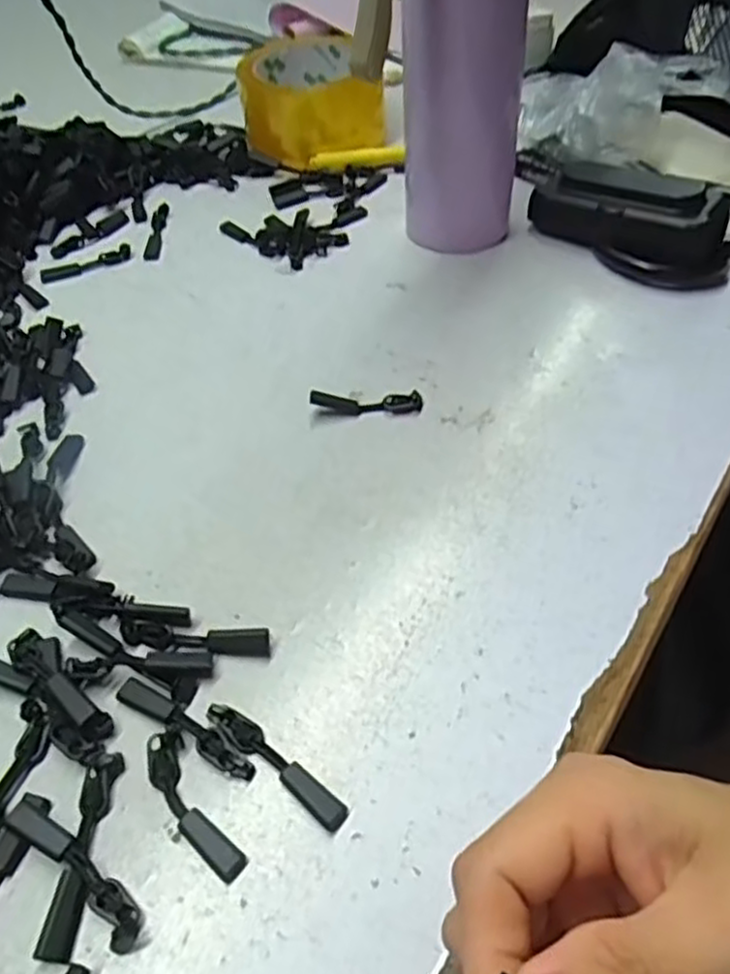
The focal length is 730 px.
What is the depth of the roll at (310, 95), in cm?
52.2
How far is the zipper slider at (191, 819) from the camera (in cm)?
23.8
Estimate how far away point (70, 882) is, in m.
0.228
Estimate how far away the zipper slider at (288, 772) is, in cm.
24.5
